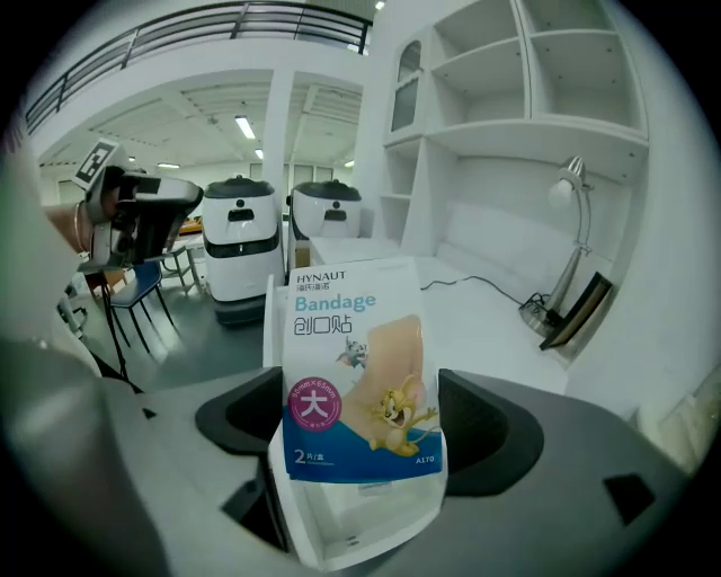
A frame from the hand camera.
In this image, is the packet over 20 cm away from the camera? Answer: no
How far off is pixel column 267, row 275 from whoever took this picture, in cm? No need to be exact. Digits only. Answer: 119
Estimate depth: pixel column 223, row 337. (in cm) No need to be exact. Digits only. Answer: 106
